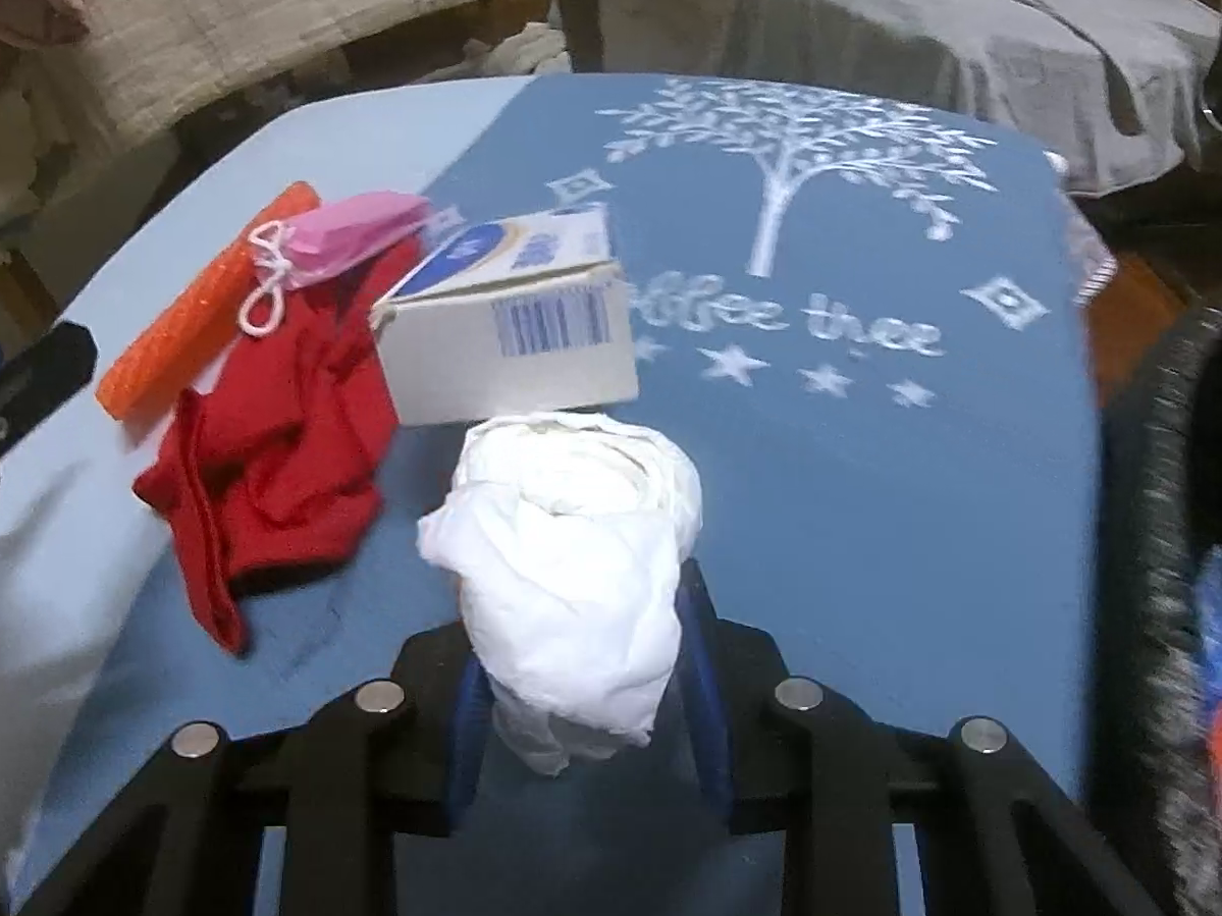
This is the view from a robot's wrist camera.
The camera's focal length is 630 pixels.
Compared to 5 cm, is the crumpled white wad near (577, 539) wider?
No
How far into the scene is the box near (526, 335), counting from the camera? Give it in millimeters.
125 mm
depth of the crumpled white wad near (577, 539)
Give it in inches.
4.1 in
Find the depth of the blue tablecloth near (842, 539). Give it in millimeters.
151 mm
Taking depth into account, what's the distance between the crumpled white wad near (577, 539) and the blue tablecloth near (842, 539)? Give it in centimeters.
8.3 cm
